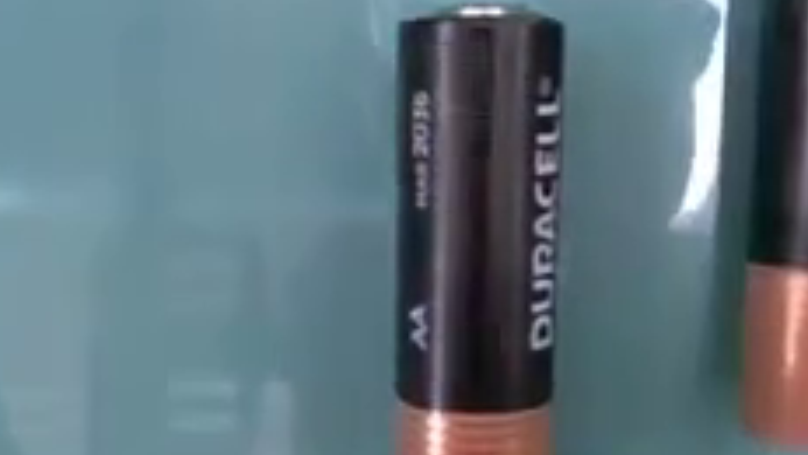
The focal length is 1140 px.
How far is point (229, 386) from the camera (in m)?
0.12
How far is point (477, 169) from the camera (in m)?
0.09
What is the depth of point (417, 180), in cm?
9.1
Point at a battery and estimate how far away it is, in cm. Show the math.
Pixel: (484, 54)
Opposite edges: (399, 294), (553, 296)
Span in the image = sqrt((553 - 399)**2 + (296 - 294)**2) = 154 px
Physical span ~ 1.2 cm
Depth = focal length * physical span / span in the image = 1140 * 1.2 / 154 = 8.9 cm
